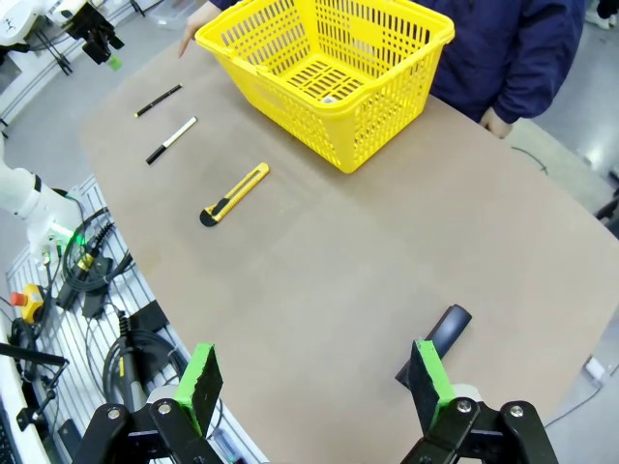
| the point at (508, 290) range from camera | 42.9 cm |
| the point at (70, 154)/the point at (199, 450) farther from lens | The point at (70, 154) |
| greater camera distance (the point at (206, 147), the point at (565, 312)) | The point at (206, 147) |
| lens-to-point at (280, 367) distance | 45.1 cm |
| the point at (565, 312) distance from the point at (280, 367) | 40.7 cm |
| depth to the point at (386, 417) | 39.9 cm |
